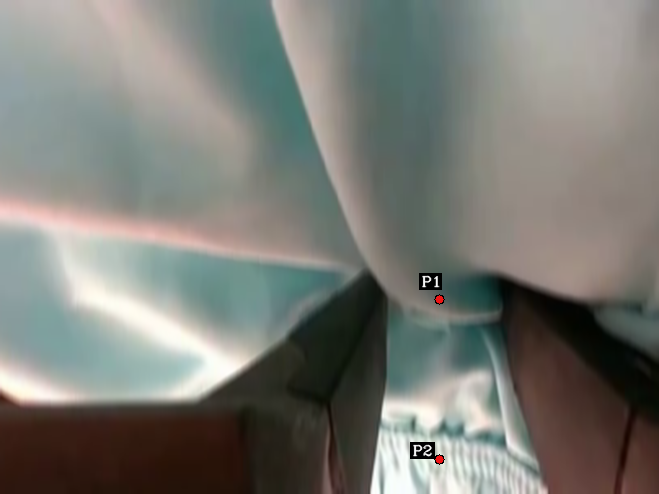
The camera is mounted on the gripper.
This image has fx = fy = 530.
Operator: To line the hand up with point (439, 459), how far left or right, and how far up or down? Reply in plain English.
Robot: 0.0 cm left and 3.5 cm down, then it's aligned.
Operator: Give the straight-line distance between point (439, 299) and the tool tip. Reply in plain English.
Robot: It's 1.0 cm.
